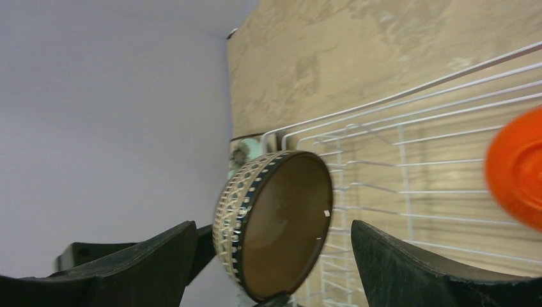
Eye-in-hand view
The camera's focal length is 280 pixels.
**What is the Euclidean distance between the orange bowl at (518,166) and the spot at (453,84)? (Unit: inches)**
about 5.7 in

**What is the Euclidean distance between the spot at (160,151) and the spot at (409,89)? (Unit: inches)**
about 24.1 in

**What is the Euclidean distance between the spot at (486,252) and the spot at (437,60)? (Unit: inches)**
about 8.6 in

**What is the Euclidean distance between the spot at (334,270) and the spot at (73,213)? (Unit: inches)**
about 22.7 in

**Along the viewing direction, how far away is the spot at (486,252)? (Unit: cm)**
about 28.5 cm

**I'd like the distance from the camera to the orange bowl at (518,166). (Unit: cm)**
about 20.0 cm

